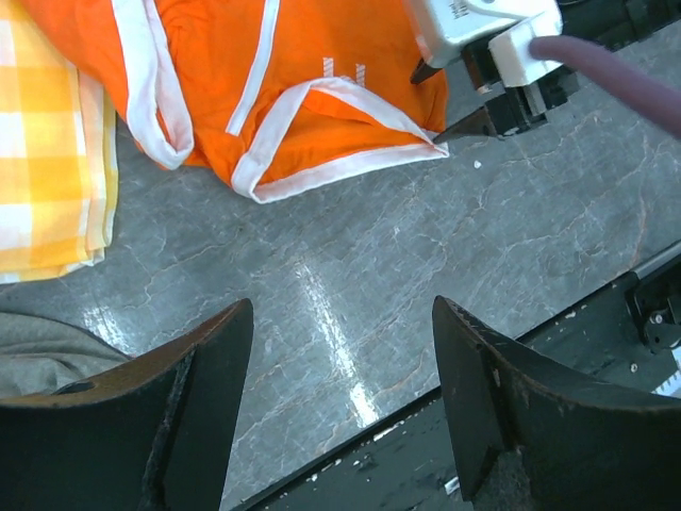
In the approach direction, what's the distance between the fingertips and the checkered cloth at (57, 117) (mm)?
I'd say 135 mm.
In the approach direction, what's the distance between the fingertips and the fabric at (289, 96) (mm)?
I'd say 185 mm.
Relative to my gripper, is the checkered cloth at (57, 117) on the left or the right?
Left for the checkered cloth at (57, 117).
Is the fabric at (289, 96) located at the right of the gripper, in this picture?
No.
